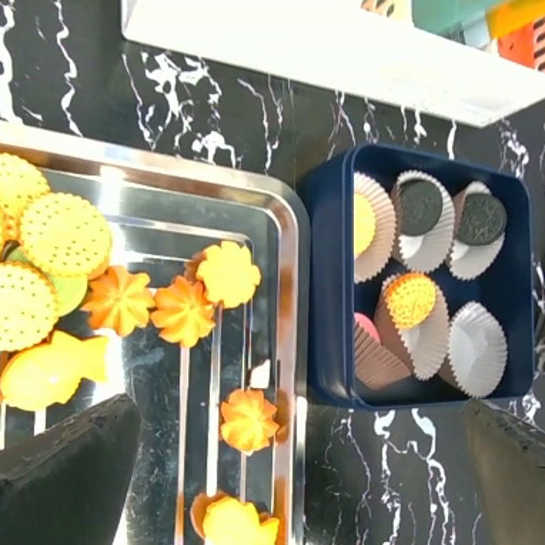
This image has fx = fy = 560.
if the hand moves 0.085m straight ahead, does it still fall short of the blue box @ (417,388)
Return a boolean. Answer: True
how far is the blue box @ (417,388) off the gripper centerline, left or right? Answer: Right 3.4in
